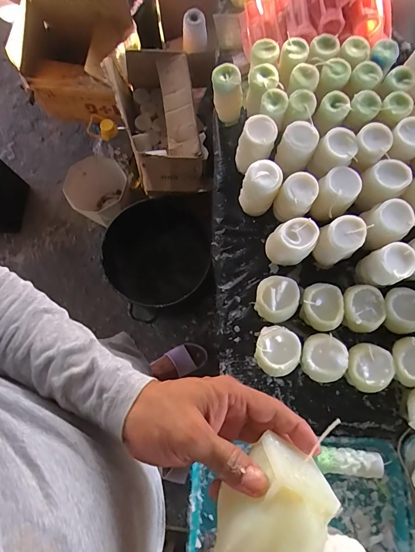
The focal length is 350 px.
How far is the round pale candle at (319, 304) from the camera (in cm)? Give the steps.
Edge pixels: (321, 283), (321, 332)
Physical size ~ 8.6 cm
Size in pixels = 332 - 283 = 49 px
Depth = focal length * physical size / size in pixels = 350 * 8.6 / 49 = 61.4 cm
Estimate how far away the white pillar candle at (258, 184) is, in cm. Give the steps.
Edge pixels: (272, 161), (246, 214)
Physical size ~ 10.5 cm
Size in pixels = sqrt((272 - 246)**2 + (214 - 161)**2) = 59 px
Depth = focal length * physical size / size in pixels = 350 * 10.5 / 59 = 62.3 cm
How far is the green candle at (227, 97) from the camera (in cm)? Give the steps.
Edge pixels: (225, 63), (230, 125)
Physical size ~ 12.2 cm
Size in pixels = sqrt((230 - 225)**2 + (125 - 63)**2) = 62 px
Depth = focal length * physical size / size in pixels = 350 * 12.2 / 62 = 68.9 cm
